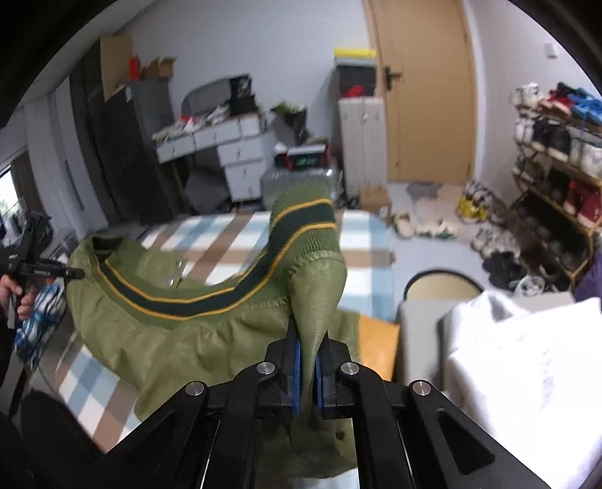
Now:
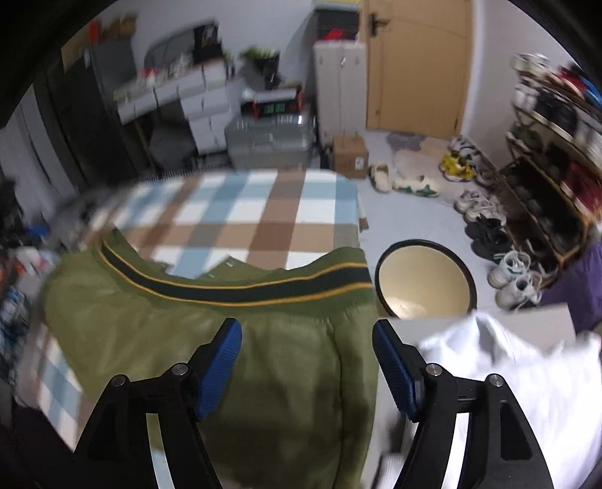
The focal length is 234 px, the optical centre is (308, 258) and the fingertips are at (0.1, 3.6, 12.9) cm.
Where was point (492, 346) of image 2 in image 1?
[502, 315]
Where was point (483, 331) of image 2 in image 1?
[494, 304]
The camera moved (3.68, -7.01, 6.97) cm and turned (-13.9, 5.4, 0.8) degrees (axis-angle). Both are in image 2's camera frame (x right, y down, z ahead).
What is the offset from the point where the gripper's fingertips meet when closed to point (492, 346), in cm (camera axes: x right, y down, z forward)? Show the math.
Match in image 1: (502, 315)
Lens distortion: too large to triangulate
Depth by eye ≈ 15.1 cm
Right of the camera ≈ 16.7 cm
Down from the camera ≈ 8.0 cm
Offset = (right, down, depth) − fingertips = (16.7, 8.0, 15.1) − (0.1, 3.6, 12.9) = (16.6, 4.4, 2.2) cm
Would closing now pinch that exact spot? no
